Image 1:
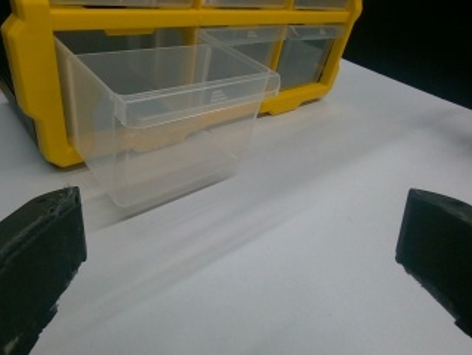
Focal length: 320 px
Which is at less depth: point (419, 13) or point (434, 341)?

point (434, 341)

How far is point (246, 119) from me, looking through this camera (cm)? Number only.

24.2

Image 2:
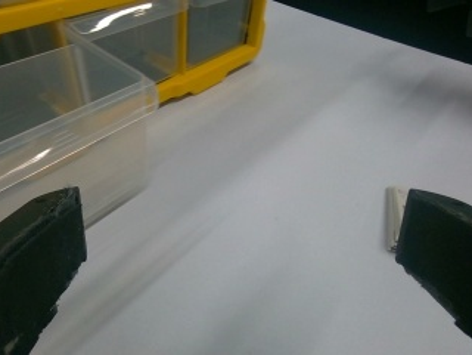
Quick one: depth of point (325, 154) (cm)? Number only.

31.5

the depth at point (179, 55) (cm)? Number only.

32.5

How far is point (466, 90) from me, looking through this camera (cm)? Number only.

45.0

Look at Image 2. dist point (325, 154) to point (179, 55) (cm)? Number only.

17.7

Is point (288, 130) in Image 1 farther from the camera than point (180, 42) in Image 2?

yep

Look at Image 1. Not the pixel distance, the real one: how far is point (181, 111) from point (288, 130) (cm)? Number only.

23.5

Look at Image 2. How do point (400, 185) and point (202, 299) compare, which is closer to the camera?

point (202, 299)

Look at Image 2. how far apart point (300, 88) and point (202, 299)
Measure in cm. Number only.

29.4

